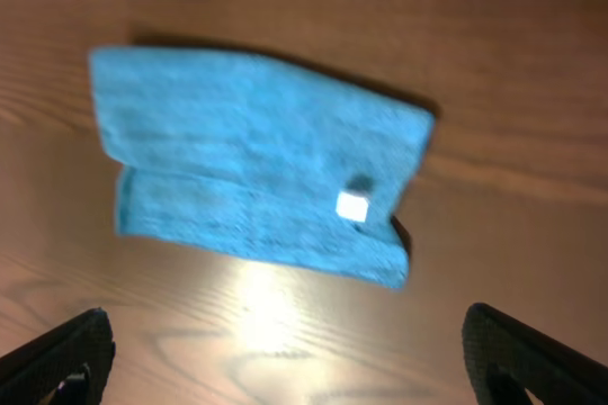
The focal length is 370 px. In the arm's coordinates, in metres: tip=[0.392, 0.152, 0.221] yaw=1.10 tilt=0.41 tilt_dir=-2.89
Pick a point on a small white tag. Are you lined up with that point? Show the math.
Small white tag: at (351, 209)
Going straight down, the gripper lands at: (353, 214)
Offset right in the image ≈ -0.002 m
Offset up in the image ≈ 0.004 m
Image right, in the arm's axes = (cos(yaw), sin(yaw)) = (cos(1.10), sin(1.10)) = (0.454, 0.891)
Image up, in the arm's axes = (-sin(yaw), cos(yaw)) = (-0.891, 0.454)
Move = offset right · image right + offset up · image up = -0.002 · (0.454, 0.891) + 0.004 · (-0.891, 0.454) = (-0.004, 0.000) m
Goal = tip + move = (0.392, 0.152) + (-0.004, 0.000) = (0.388, 0.152) m
Distance to move = √((-0.004)² + 0.000²) = 0.004 m
Lined up (within 0.02 m)? 0.004 < 0.02, so yes
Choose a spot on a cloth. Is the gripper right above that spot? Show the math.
Cloth: at (241, 135)
Going straight down, the gripper lands at: (353, 214)
Offset right in the image ≈ -0.100 m
Offset up in the image ≈ 0.065 m
Image right, in the arm's axes = (cos(yaw), sin(yaw)) = (cos(1.10), sin(1.10)) = (0.454, 0.891)
Image up, in the arm's axes = (-sin(yaw), cos(yaw)) = (-0.891, 0.454)
Move = offset right · image right + offset up · image up = -0.100 · (0.454, 0.891) + 0.065 · (-0.891, 0.454) = (-0.103, -0.060) m
Goal = tip + move = (0.392, 0.152) + (-0.103, -0.060) = (0.289, 0.092) m
Distance to move = √((-0.103)² + (-0.060)²) = 0.119 m
Lined up (within 0.02 m)? 0.119 ≥ 0.02, so no
